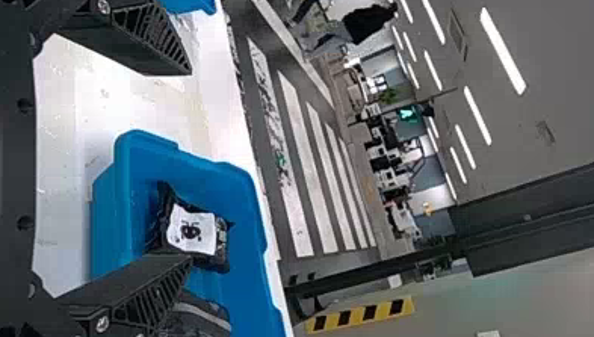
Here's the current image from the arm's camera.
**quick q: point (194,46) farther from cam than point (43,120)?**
yes

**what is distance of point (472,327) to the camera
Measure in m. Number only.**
2.01

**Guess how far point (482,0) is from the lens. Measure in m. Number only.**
4.21

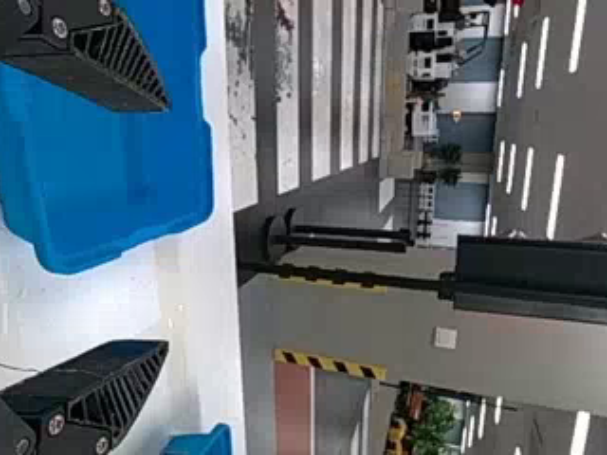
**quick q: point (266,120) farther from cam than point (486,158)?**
no

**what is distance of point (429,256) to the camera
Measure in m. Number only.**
2.93

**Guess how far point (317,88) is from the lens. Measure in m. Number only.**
3.47

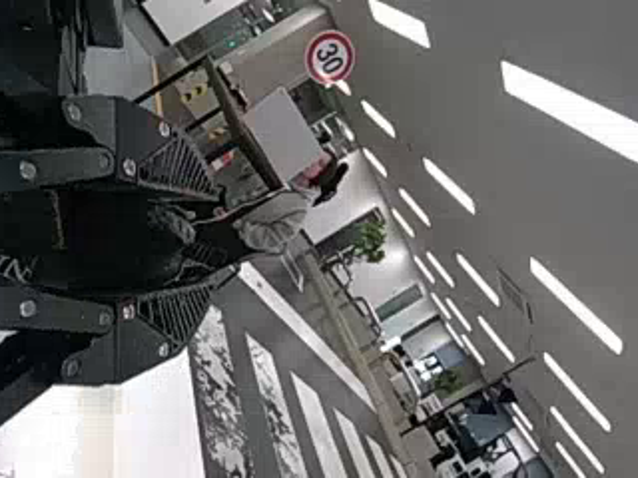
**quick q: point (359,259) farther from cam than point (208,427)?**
yes

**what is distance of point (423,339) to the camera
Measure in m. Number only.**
8.41

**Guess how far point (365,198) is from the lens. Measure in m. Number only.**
8.58

